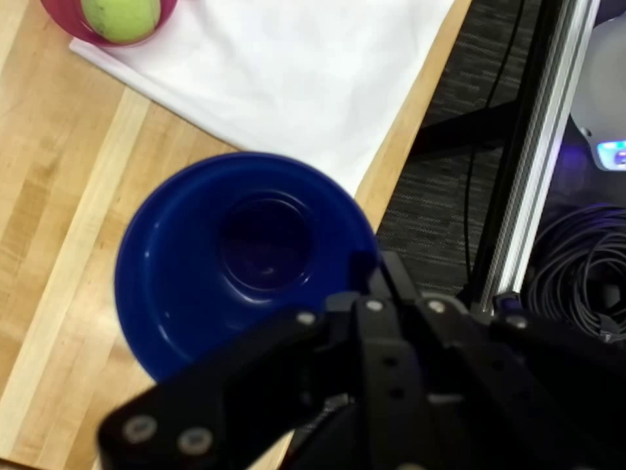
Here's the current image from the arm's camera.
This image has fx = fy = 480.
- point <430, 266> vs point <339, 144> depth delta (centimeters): 115.5
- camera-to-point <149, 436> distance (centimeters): 8.0
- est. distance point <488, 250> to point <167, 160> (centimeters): 36.1
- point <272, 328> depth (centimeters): 11.3
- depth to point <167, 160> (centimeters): 46.4
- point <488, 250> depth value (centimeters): 54.7
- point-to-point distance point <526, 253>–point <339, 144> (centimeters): 23.2
